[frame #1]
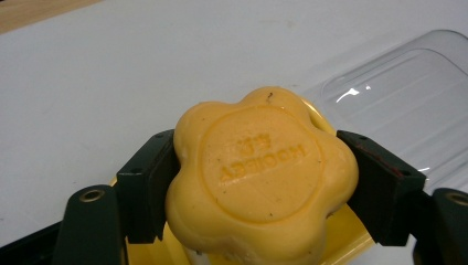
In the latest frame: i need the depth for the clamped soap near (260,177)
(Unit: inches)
2.3
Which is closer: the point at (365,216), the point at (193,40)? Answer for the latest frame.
point at (365,216)
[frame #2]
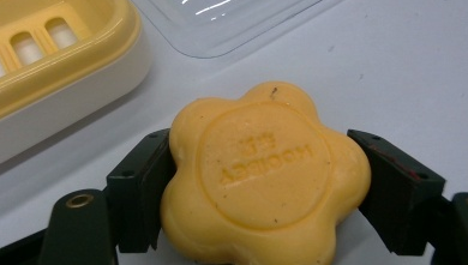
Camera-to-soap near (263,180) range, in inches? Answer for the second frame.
2.4
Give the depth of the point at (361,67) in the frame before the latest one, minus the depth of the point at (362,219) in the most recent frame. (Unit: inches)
4.0
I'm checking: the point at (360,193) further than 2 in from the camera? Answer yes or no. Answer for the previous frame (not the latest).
yes
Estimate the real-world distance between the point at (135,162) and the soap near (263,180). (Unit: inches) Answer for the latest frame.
1.4
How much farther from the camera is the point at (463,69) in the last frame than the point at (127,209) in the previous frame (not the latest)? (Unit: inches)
2.6
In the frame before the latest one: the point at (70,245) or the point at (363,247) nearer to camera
point at (70,245)
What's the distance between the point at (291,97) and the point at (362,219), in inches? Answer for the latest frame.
2.2
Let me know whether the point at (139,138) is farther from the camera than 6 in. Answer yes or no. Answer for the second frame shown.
no
